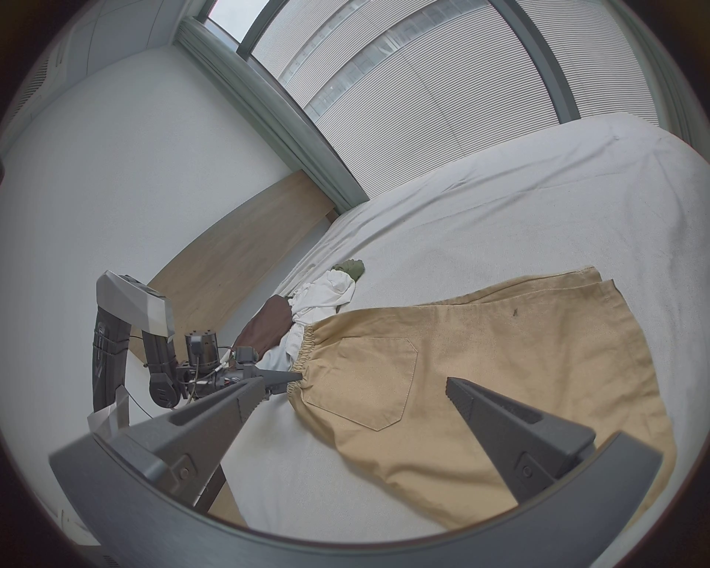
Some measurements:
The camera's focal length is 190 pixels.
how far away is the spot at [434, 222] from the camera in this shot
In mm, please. 473 millimeters
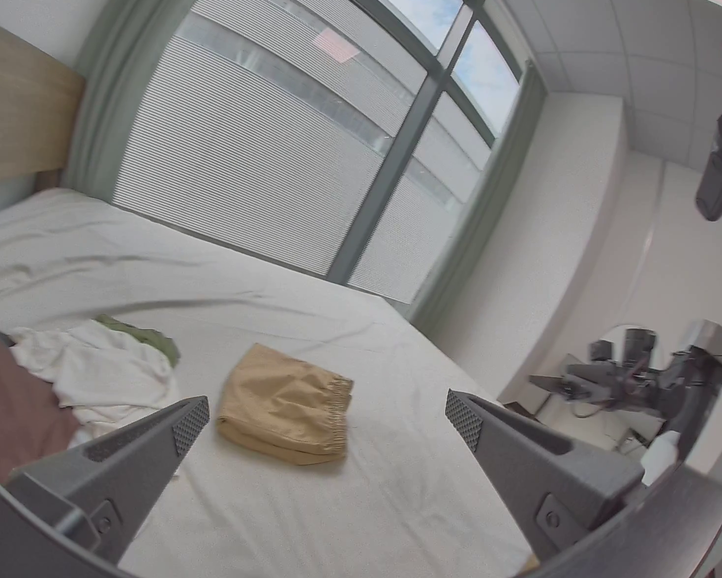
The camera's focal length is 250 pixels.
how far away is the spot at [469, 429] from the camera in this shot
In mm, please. 80 millimeters
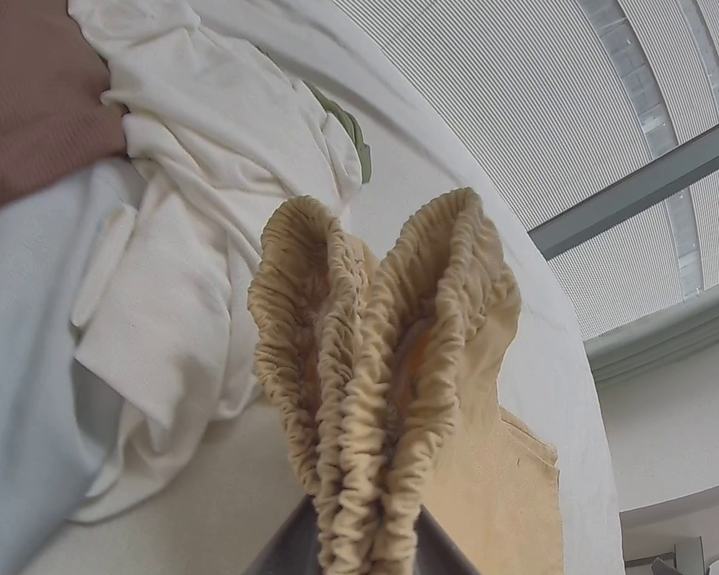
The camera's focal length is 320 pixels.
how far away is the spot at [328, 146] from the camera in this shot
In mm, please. 232 millimeters
